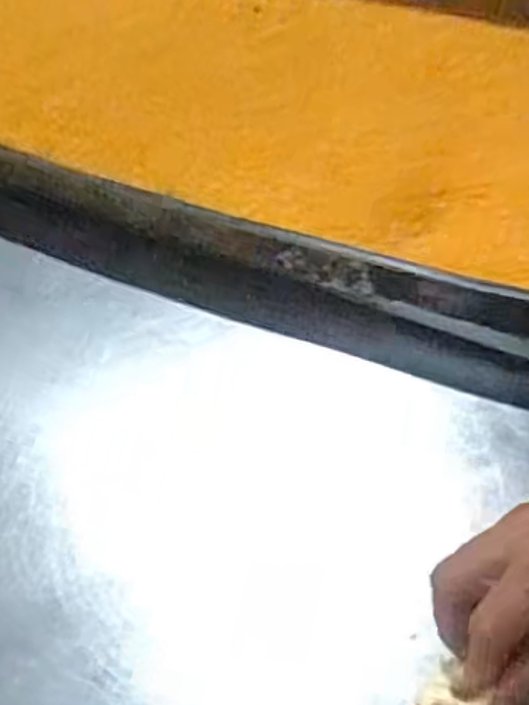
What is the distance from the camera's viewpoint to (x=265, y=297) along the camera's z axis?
0.59 metres

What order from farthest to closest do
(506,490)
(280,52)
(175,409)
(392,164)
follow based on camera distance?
(280,52) → (392,164) → (175,409) → (506,490)

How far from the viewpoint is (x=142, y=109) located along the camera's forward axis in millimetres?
702

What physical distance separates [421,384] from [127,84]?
1.203 feet

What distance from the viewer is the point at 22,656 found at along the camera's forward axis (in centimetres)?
47.3

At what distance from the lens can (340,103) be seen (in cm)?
70.4

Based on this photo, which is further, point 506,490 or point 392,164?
point 392,164

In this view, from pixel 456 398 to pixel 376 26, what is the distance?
0.38 metres

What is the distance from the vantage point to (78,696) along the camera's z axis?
45.9cm

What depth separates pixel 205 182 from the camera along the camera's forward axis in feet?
2.15

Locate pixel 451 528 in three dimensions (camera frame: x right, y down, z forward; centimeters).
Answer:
(10.6, 9.9, 49.7)

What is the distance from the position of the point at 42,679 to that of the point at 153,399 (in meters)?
0.18

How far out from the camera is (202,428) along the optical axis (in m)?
0.56

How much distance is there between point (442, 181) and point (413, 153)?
0.04 metres

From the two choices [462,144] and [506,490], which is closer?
[506,490]

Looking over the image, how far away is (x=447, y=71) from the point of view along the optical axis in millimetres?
719

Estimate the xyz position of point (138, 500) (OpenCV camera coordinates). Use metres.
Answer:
(-0.074, 0.087, 0.527)

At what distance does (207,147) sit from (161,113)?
0.182 feet

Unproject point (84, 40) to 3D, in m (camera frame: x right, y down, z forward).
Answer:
(-0.155, -0.270, 0.763)

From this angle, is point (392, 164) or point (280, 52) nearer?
point (392, 164)

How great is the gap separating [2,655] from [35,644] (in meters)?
0.02

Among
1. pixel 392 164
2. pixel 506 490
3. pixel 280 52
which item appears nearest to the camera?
pixel 506 490

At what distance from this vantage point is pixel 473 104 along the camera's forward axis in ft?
2.26
